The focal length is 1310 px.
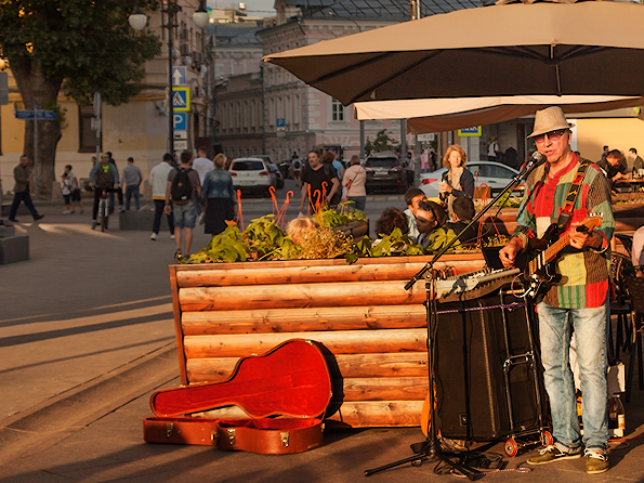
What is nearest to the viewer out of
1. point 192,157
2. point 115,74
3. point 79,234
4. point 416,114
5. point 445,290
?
point 445,290

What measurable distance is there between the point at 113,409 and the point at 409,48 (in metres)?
3.38

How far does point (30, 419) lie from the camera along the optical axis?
864 cm

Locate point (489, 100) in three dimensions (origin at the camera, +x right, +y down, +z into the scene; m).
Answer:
(1.58, -1.33, 12.23)

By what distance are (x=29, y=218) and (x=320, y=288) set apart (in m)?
28.4

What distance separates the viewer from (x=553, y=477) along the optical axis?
267 inches

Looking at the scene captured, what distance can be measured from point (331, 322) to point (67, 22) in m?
37.2

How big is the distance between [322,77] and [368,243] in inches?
53.1

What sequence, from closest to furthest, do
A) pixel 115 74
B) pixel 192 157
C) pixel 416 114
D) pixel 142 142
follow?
pixel 416 114 → pixel 192 157 → pixel 115 74 → pixel 142 142

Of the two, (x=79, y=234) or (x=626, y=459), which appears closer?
(x=626, y=459)

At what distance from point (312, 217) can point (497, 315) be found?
7.58 ft

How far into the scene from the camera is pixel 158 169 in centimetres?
2379

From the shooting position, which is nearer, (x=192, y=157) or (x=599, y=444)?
(x=599, y=444)

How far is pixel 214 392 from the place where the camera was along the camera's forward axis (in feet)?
25.7

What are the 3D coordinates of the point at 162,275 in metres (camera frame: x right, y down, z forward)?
(-2.21, 0.47, 18.39)

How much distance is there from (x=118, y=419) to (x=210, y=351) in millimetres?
1010

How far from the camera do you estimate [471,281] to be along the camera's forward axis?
684 centimetres

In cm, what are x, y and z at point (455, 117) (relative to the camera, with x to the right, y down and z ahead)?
(145, -135, 1415)

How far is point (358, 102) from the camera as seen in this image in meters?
10.7

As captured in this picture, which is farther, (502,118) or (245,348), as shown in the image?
(502,118)

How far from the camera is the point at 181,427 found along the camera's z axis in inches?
306

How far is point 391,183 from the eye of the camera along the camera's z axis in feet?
175

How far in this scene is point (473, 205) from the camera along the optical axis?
39.2ft
